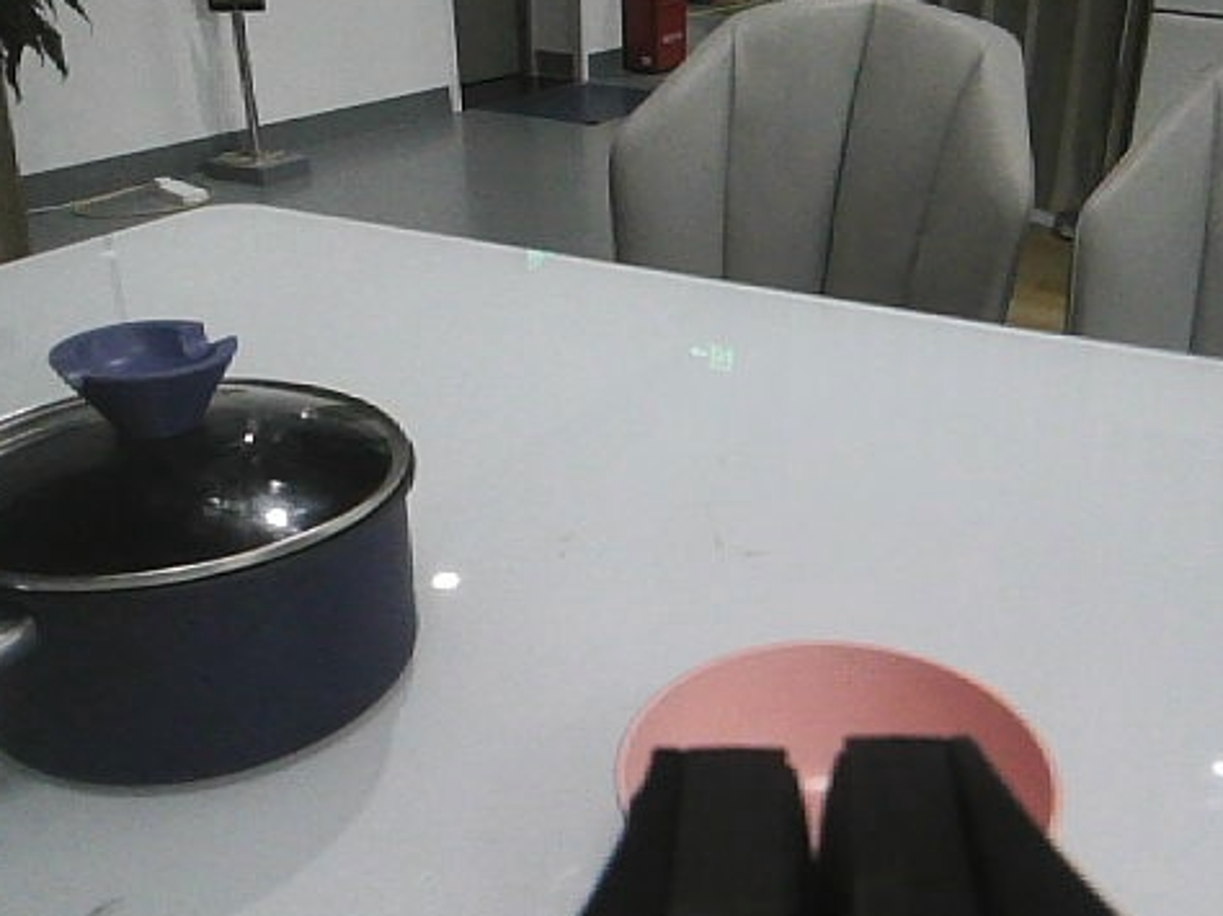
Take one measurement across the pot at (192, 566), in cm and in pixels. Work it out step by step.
Real size ~ 16.9 cm
Edges: (192, 323), (192, 777)
Apparent size = 777 - 323 = 454 px
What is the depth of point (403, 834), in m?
0.44
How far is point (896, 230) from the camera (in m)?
1.41
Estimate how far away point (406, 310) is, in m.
0.91
